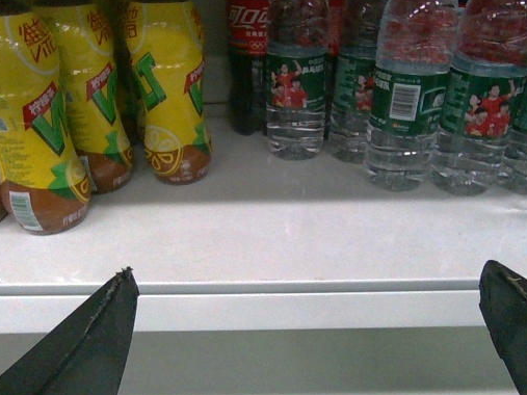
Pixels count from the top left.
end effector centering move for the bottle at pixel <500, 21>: Right by 0.174 metres, then up by 0.024 metres.
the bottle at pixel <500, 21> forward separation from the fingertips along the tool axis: 0.272 metres.
